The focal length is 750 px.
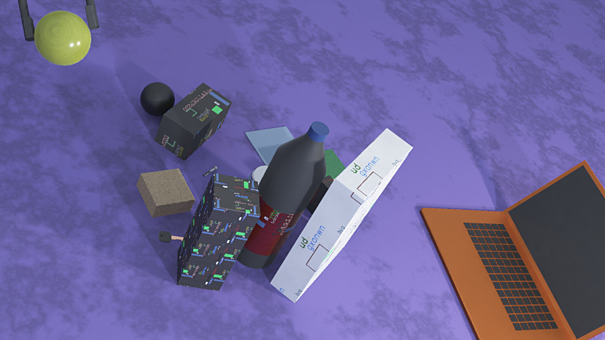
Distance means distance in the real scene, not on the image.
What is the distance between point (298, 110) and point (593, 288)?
71.6 centimetres

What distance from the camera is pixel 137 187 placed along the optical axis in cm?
134.0

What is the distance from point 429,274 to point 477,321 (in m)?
0.128

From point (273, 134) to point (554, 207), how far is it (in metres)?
0.626

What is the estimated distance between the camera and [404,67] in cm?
197.2

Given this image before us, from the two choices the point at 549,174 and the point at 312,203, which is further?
the point at 549,174

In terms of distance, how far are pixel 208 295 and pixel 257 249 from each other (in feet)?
0.373

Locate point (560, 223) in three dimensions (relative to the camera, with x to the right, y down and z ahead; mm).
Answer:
(549, 114, 1596)

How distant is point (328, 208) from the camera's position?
116.1 centimetres

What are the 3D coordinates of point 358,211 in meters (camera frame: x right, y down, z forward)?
(0.088, 0.065, 1.170)

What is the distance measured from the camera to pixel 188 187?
134.1 centimetres

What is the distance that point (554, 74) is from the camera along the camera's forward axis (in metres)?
2.279

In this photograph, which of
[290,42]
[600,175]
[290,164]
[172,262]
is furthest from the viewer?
[600,175]

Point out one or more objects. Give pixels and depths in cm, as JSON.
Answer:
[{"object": "box", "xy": [192, 121], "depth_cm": 140.7}, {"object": "laptop", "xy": [529, 261], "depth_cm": 160.7}, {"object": "key", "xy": [167, 237], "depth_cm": 128.8}]

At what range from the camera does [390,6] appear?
2.171m

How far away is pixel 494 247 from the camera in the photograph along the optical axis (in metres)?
1.591

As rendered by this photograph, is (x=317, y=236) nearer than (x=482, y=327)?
Yes

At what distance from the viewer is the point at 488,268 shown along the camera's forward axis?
60.61 inches
